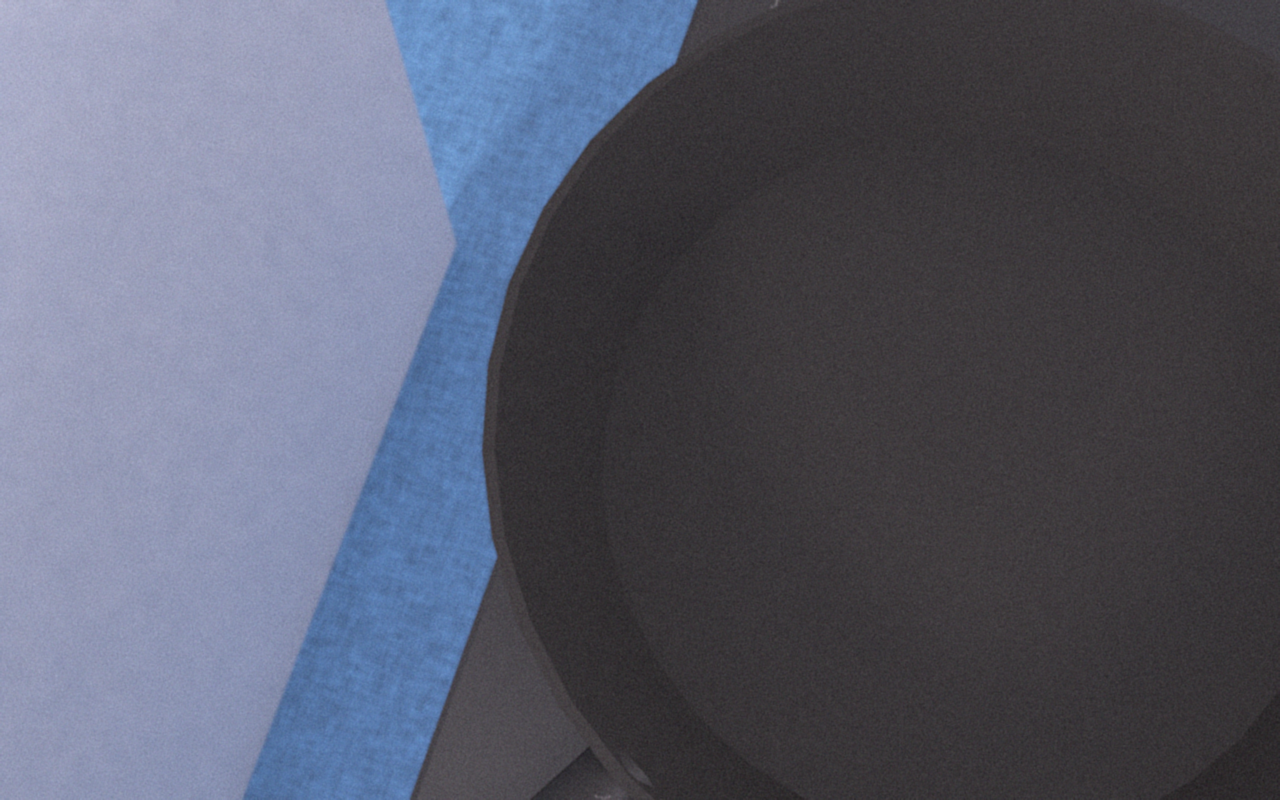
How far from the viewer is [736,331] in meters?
0.463

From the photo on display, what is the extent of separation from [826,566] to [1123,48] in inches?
5.99

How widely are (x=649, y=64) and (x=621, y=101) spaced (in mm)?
37

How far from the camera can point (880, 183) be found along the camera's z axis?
18.67 inches

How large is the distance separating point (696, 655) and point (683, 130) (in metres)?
0.132

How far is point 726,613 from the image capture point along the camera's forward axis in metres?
0.442

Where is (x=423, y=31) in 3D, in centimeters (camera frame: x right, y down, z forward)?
(-16.5, -28.2, 135.2)

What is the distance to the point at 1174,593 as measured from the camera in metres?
0.443

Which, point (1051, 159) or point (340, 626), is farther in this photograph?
point (340, 626)

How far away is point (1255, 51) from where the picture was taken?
0.439 m

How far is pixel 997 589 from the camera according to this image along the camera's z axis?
1.454 feet

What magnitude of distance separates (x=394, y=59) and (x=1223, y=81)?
2.102ft

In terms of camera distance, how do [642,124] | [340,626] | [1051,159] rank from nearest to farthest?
1. [642,124]
2. [1051,159]
3. [340,626]

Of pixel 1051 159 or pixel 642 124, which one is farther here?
pixel 1051 159

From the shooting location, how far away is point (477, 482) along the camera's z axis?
1253 millimetres

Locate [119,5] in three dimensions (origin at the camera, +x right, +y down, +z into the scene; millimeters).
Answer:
(-191, -145, 649)

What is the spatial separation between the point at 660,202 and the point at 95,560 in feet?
1.448

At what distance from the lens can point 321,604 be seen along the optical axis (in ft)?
4.033

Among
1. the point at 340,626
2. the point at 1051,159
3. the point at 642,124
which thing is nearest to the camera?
the point at 642,124

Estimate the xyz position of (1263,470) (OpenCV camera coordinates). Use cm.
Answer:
(15.9, 1.8, 45.1)

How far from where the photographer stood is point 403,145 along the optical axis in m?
1.081

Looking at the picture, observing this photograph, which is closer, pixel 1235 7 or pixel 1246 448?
pixel 1246 448

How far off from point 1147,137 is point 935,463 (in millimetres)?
103
